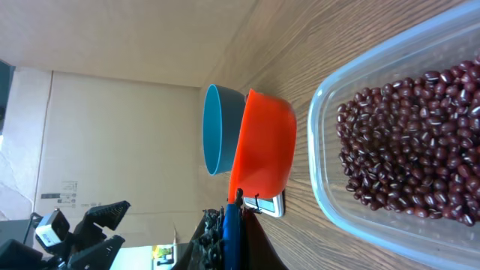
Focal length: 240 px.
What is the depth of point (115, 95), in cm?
108.5
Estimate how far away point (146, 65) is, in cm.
92.2
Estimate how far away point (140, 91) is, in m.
1.12
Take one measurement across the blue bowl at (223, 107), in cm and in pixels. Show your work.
Actual size ≈ 16.3 cm
Edges: (210, 173), (227, 88)
Size in pixels = √((227 - 210)² + (173 - 88)²) = 87 px
